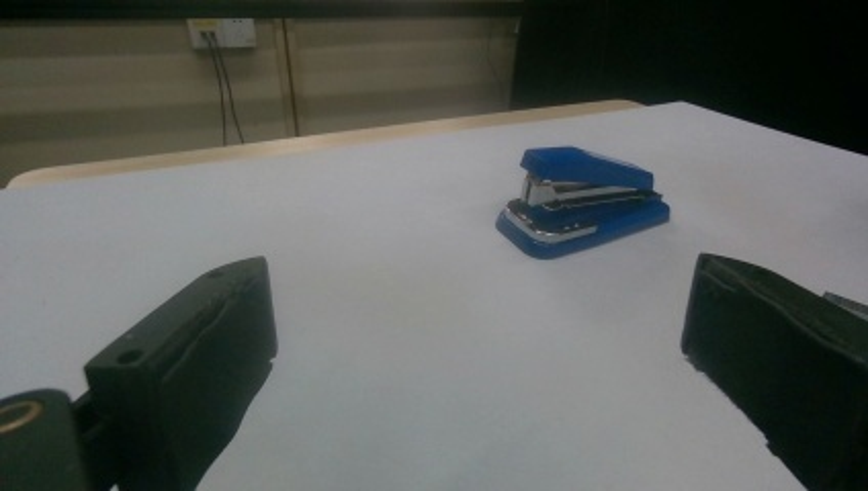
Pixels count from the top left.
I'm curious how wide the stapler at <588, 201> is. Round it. 0.07 meters
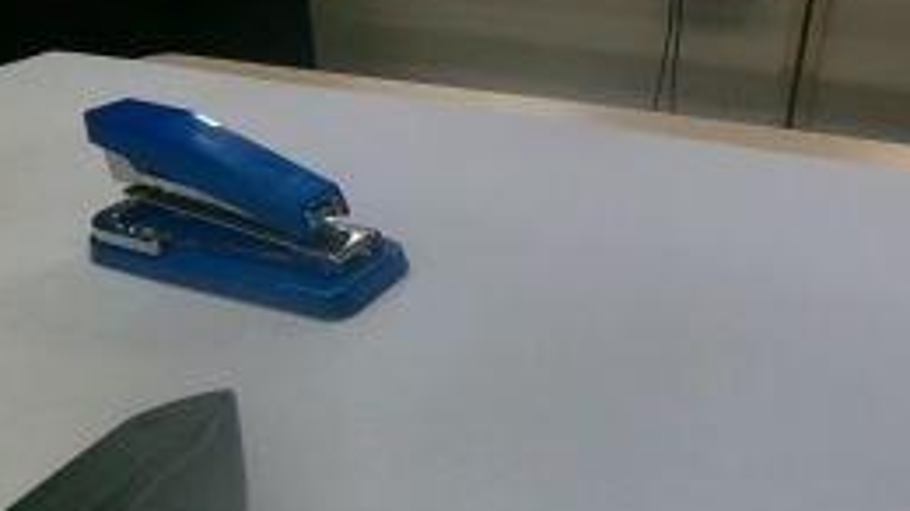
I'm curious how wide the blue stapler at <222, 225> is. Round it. 0.06 meters
